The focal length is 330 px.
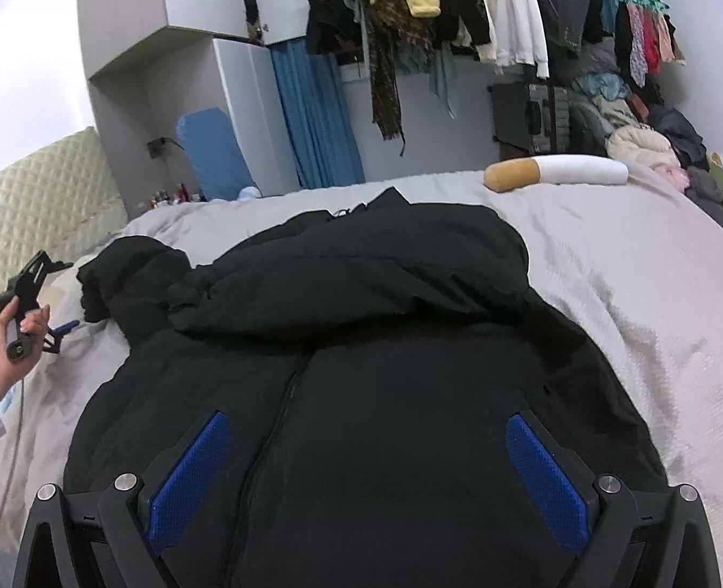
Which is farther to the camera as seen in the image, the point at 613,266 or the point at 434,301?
the point at 613,266

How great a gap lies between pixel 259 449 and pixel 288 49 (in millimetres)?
2262

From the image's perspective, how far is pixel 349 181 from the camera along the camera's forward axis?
2192 mm

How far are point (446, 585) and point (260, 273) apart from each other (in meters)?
0.33

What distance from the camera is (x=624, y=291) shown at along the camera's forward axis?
0.33 metres

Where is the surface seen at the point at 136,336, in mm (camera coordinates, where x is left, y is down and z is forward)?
(334, 56, 404)

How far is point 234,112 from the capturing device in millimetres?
1275

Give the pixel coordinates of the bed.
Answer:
(663, 292)

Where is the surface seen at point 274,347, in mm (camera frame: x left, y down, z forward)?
(91, 55, 334)

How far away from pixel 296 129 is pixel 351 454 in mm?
2192

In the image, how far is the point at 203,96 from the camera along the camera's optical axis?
1.19 meters

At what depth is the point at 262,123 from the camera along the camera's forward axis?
158.8 centimetres

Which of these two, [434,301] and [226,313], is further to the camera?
[226,313]

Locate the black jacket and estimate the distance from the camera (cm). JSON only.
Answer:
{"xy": [368, 335], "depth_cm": 31.2}

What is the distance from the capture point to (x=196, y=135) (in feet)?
3.33

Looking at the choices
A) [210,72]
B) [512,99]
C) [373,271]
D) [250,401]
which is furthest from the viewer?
[512,99]

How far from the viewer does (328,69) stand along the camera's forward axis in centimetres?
176.1

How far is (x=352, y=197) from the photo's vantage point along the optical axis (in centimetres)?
80.0

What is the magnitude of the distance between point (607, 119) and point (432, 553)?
2093 millimetres
